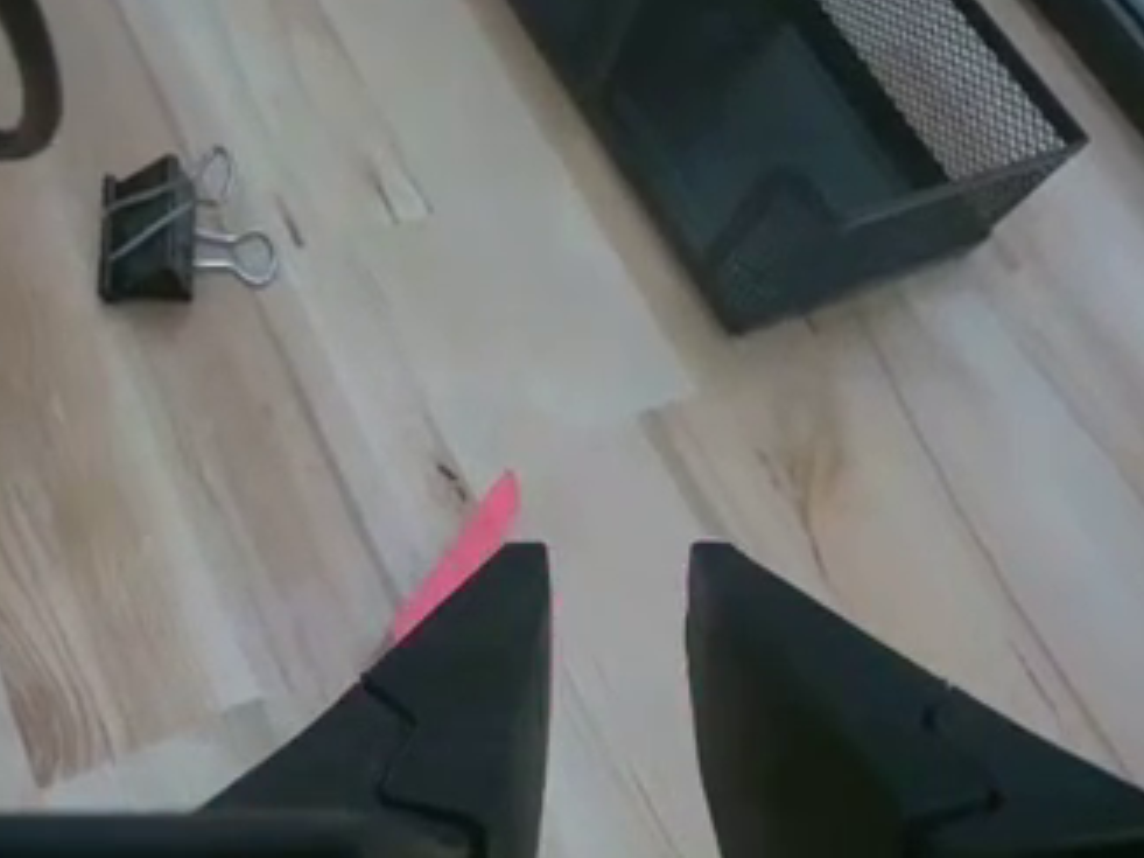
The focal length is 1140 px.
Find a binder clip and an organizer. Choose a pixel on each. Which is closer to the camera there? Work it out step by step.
Binder clip: at (162, 246), depth ≈ 25.8 cm
Organizer: at (830, 120), depth ≈ 36.0 cm
Comparison: 25.8 < 36.0
Closer: binder clip
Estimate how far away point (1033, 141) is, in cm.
32.4
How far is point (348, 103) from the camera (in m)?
0.308
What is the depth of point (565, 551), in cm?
26.2
